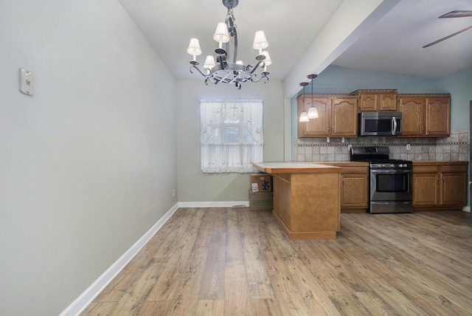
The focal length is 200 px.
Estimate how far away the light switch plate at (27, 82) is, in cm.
104.9
